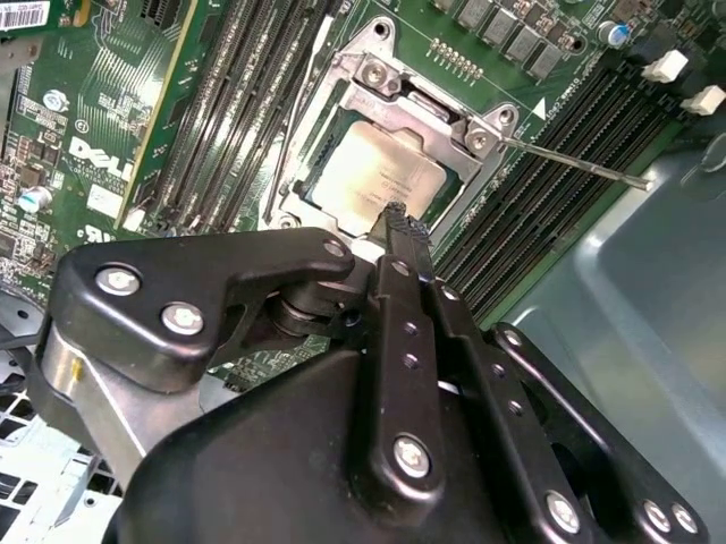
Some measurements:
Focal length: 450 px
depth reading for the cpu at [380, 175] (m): 0.175
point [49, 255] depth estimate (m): 0.205
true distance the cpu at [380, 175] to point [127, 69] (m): 0.100
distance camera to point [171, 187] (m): 0.181
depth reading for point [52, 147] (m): 0.177
